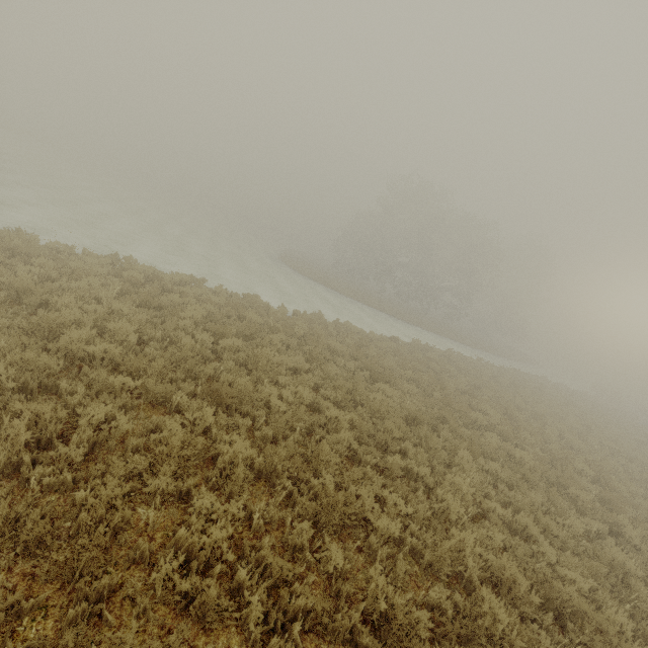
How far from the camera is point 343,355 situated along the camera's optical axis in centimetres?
1330

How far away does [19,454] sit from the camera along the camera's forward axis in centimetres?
396

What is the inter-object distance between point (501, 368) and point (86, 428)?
28.9 m

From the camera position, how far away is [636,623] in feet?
17.5

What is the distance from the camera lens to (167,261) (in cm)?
1794

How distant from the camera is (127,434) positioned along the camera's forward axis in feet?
17.3

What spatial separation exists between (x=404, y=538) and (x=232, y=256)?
1042 inches

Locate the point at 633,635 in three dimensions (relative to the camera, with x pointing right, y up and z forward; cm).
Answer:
(516, -520, 541)

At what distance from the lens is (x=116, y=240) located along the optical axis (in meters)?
17.6

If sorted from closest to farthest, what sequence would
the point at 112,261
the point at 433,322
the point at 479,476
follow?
1. the point at 479,476
2. the point at 112,261
3. the point at 433,322

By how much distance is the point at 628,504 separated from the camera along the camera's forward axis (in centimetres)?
964

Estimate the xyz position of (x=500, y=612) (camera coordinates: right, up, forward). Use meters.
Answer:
(2.29, -3.73, 4.20)

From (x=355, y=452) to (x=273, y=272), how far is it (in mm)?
23846

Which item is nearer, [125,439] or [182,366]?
[125,439]

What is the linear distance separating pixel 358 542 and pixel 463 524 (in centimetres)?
272

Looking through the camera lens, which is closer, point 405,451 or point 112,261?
point 405,451

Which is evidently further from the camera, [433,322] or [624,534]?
[433,322]

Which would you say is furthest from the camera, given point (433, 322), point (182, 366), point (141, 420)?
point (433, 322)
